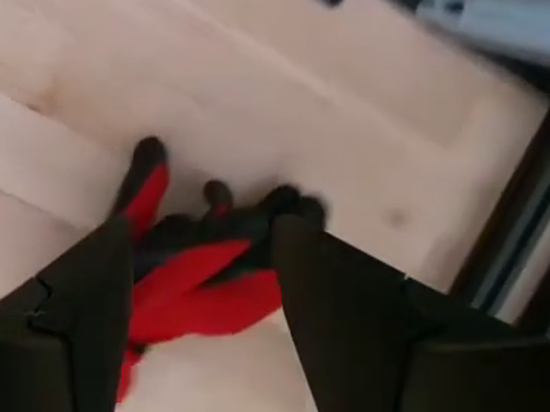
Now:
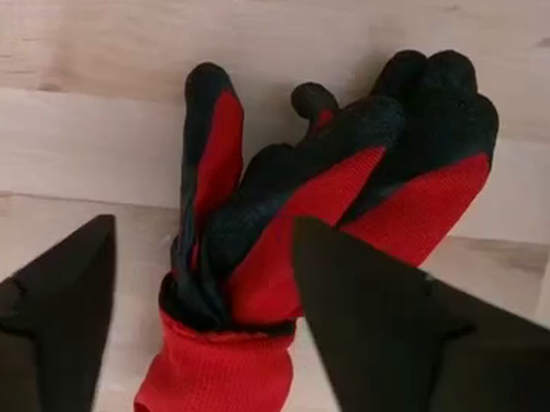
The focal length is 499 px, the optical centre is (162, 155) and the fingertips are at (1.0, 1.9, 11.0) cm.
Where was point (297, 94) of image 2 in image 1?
[209, 186]
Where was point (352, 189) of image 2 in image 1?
[221, 263]
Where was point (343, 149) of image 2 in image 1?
[225, 235]
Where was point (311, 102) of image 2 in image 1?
[216, 195]
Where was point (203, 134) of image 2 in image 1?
[135, 189]
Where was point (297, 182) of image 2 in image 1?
[186, 245]
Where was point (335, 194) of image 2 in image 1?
[209, 261]
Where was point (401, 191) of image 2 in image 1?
[251, 274]
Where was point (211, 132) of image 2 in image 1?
[141, 190]
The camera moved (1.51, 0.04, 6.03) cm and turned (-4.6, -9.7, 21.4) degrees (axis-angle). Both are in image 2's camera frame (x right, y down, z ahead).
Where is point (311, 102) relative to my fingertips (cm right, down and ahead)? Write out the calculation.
In image 1: (216, 195)
Lens distortion: small, but the parallax is too slight for a reliable depth
Estimated depth ≈ 18.5 cm
Right of the camera = (x - centre x) * depth / focal length = (311 - 162) * 18.5 / 499 = 5.5 cm
Down from the camera = (y - centre y) * depth / focal length = (102 - 155) * 18.5 / 499 = -2.0 cm
Offset = (right, down, depth) - fingertips = (5.5, -2.0, 18.5) - (1.0, 1.9, 11.0) = (4.5, -3.9, 7.5) cm
Between the fingers? no
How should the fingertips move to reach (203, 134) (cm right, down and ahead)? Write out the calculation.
In image 1: (135, 189)
Lens distortion: small
Without the rotation = (135, 189) rotated by (4.6, 9.7, -21.4) degrees = (225, 142)
Shift in x = 225 - 203 = 22 px
Pixels from centre = 225 - 162 = 63 px
Depth = (focal length * move right - pixels from centre * move ahead) / shift = (499 * 1.51 - 63 * 6.03) / 22 = (753.49 - 379.89) / 22 = 373.6 / 22 = 17.0 cm
Right of the camera = (x - centre x) * depth / focal length = (203 - 162) * 17.0 / 499 = 1.4 cm
Down from the camera = (y - centre y) * depth / focal length = (134 - 155) * 17.0 / 499 = -0.7 cm
Offset = (right, down, depth) - fingertips = (1.4, -0.7, 17.0) - (1.0, 1.9, 11.0) = (0.4, -2.6, 6.0) cm
Between the fingers? no
